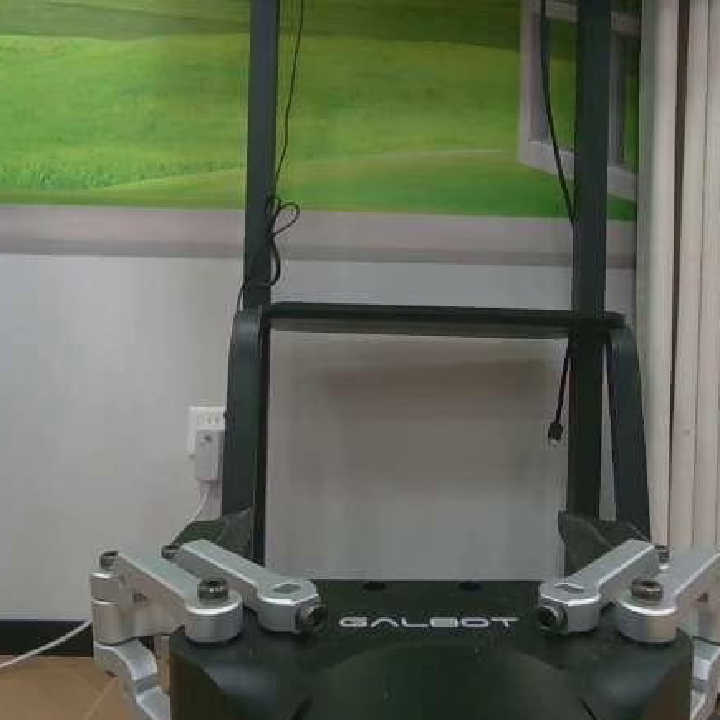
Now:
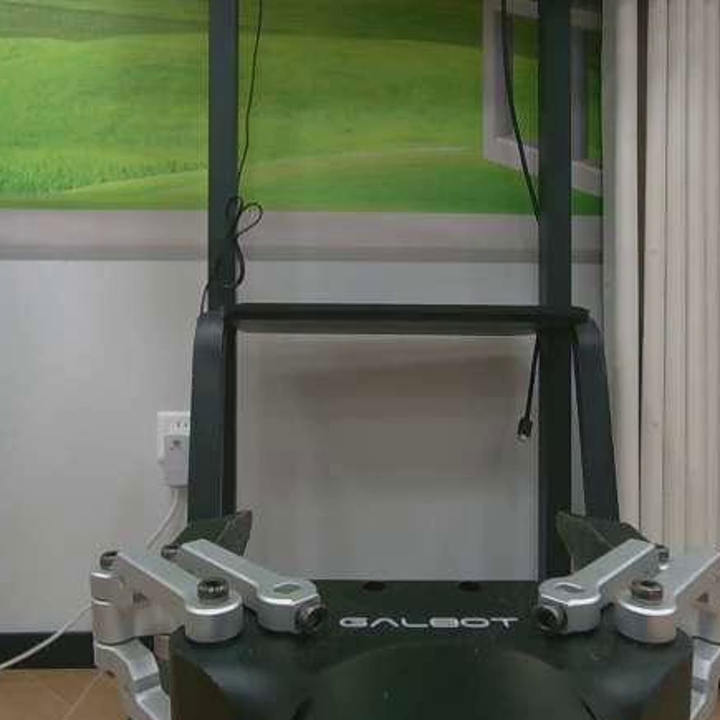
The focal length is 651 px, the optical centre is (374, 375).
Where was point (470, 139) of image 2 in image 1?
[506, 142]
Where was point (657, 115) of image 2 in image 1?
[697, 120]
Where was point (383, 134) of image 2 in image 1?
[418, 136]
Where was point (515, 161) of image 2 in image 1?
[550, 165]
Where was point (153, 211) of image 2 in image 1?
[189, 208]
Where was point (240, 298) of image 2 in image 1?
[275, 297]
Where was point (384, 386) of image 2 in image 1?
[414, 387]
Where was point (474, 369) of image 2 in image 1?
[504, 372]
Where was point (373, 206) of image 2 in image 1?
[407, 207]
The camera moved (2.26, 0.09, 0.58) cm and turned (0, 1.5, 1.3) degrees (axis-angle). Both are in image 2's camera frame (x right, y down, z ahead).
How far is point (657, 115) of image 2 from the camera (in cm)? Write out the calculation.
Same point in image 1: (697, 120)
Lens distortion: small
With the camera's turn undone = (697, 120) rotated by (0, -1.5, -1.3) degrees = (670, 116)
Shift in x = 670 - 657 = 13 px
Pixels from centre = 670 - 374 = 296 px
Depth = (focal length * move right - pixels from centre * move ahead) / shift = (651 * 2.26 - 296 * 0.58) / 13 = (1471.26 - 171.68) / 13 = 1299.58 / 13 = 100.0 cm
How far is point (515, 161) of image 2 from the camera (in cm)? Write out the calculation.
Same point in image 1: (550, 165)
Lens distortion: small
With the camera's turn undone = (550, 165) rotated by (0, -1.5, -1.3) degrees = (527, 163)
Shift in x = 527 - 515 = 12 px
Pixels from centre = 527 - 374 = 153 px
Depth = (focal length * move right - pixels from centre * move ahead) / shift = (651 * 2.26 - 153 * 0.58) / 12 = (1471.26 - 88.74) / 12 = 1382.52 / 12 = 115.2 cm
